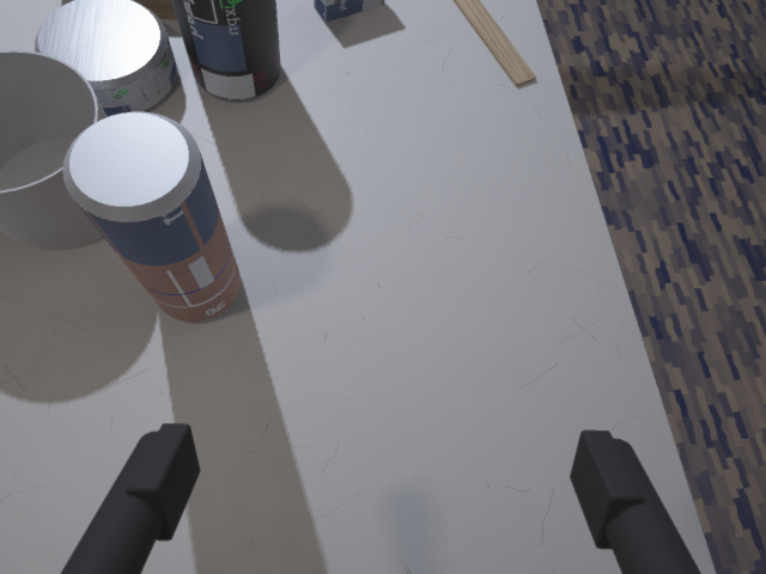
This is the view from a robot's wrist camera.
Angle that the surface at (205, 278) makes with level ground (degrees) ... 90
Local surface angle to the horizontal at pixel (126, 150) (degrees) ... 0
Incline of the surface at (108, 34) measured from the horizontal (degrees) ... 0
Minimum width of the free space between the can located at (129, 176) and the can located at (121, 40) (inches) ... 4.5
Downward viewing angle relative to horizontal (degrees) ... 67
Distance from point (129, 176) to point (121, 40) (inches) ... 8.2
